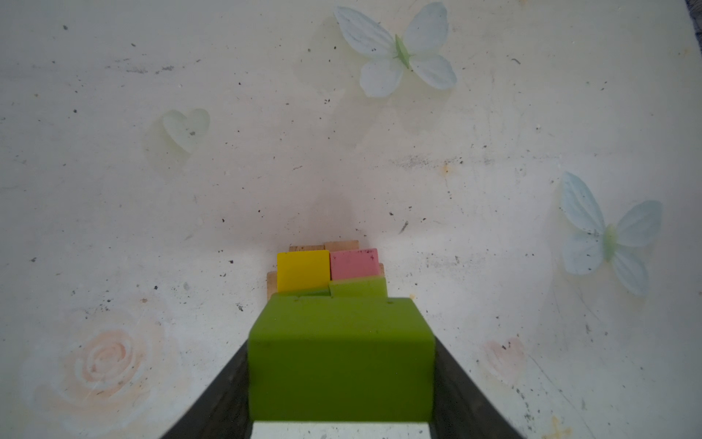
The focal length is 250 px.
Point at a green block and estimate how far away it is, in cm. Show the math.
Pixel: (342, 354)
Endpoints: (248, 356), (434, 360)
Size in pixels = √((434 − 248)² + (360 − 356)²) = 186 px
Physical size ≈ 6.0 cm
Distance from the camera = focal length × physical size / size in pixels = 250 × 6.0 / 186 = 8.1 cm
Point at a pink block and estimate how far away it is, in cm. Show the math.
Pixel: (352, 262)
Endpoints: (330, 266), (378, 261)
Size in pixels = √((378 − 330)² + (266 − 261)²) = 48 px
Physical size ≈ 2.8 cm
Distance from the camera = focal length × physical size / size in pixels = 250 × 2.8 / 48 = 14.6 cm
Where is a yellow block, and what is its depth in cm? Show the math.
Pixel: (303, 267)
Endpoints: (277, 272), (330, 269)
Size in pixels = √((330 − 277)² + (272 − 269)²) = 53 px
Physical size ≈ 2.9 cm
Distance from the camera = focal length × physical size / size in pixels = 250 × 2.9 / 53 = 13.7 cm
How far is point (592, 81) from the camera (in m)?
0.238
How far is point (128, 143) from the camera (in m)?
0.180
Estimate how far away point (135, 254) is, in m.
0.171
